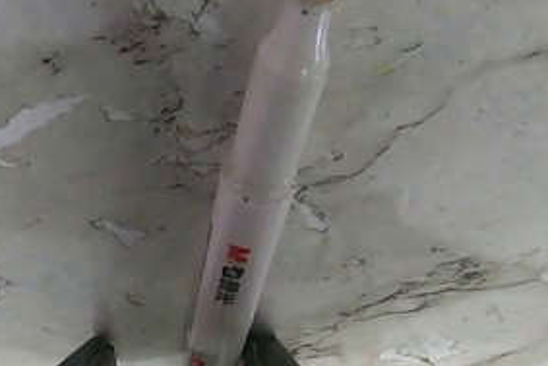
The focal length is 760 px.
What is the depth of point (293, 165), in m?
0.10
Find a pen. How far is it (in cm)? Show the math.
Pixel: (256, 198)
Edges: (213, 207), (282, 226)
Size in the image = √((282 − 213)² + (226 − 207)²) = 72 px
Actual size ≈ 1.0 cm
Depth = focal length × actual size / size in the image = 760 × 1.0 / 72 = 10.6 cm
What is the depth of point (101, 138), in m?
0.10
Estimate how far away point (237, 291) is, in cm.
12.2
